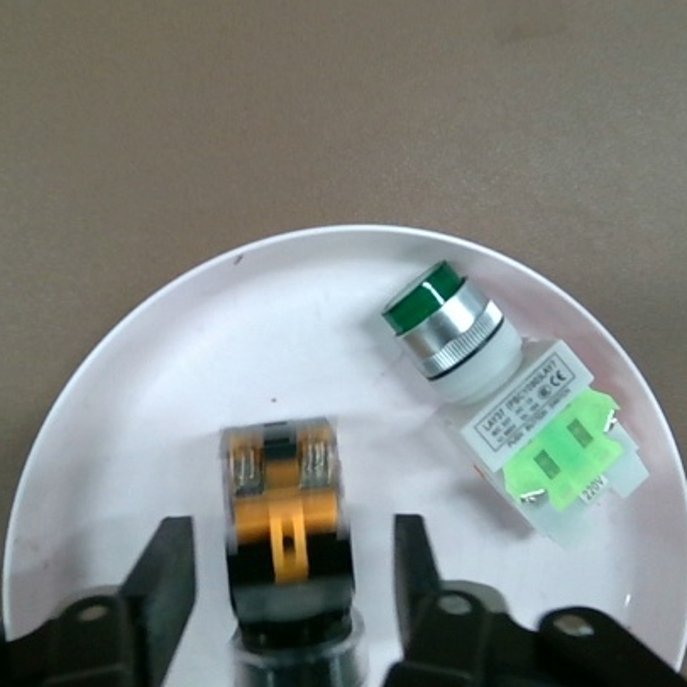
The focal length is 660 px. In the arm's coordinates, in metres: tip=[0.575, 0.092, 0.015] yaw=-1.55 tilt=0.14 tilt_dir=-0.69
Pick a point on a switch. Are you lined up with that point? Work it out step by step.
Switch: at (281, 513)
Where the gripper would land: (294, 551)
Gap right in the image ≈ -0.003 m
Gap up in the image ≈ 0.014 m
Image right, in the arm's axes = (cos(yaw), sin(yaw)) = (cos(-1.55), sin(-1.55)) = (0.021, -1.000)
Image up, in the arm's axes = (-sin(yaw), cos(yaw)) = (1.000, 0.021)
Move = gap right * image right + gap up * image up = -0.003 * (0.021, -1.000) + 0.014 * (1.000, 0.021) = (0.014, 0.003) m
Goal = tip + move = (0.575, 0.092) + (0.014, 0.003) = (0.589, 0.095) m
Length of the move = sqrt(0.014^2 + 0.003^2) = 0.014 m
Lined up (within 0.02 m)? 0.014 < 0.02, so yes
